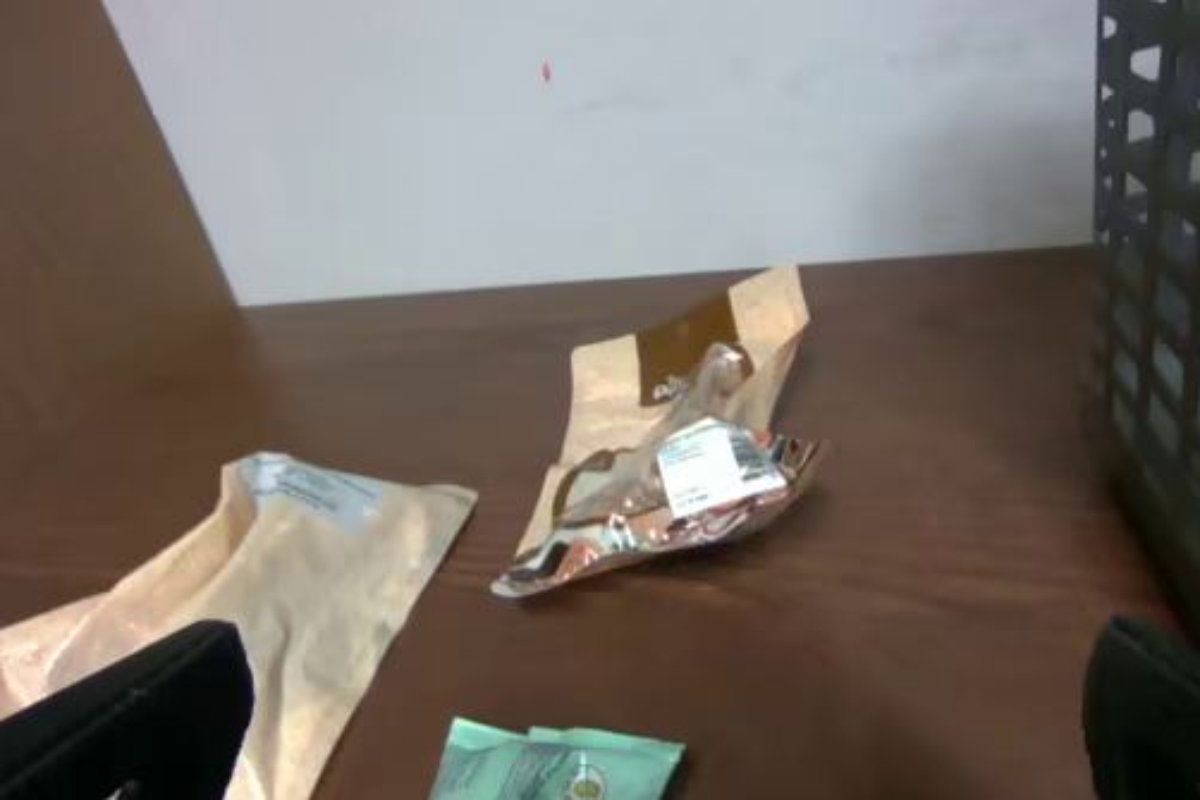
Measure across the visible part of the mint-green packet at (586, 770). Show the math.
Real span ≈ 7.5 cm
Opposite edges: (441, 770), (672, 770)
Span in the image = 672 - 441 = 231 px
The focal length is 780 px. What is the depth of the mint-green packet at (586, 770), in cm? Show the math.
Depth = focal length * real span / span in the image = 780 * 7.5 / 231 = 25.3 cm
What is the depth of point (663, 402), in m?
0.459
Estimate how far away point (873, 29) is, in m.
0.519
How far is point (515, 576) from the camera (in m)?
0.340
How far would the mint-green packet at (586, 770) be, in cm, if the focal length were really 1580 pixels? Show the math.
Depth = focal length * real span / span in the image = 1580 * 7.5 / 231 = 51.3 cm
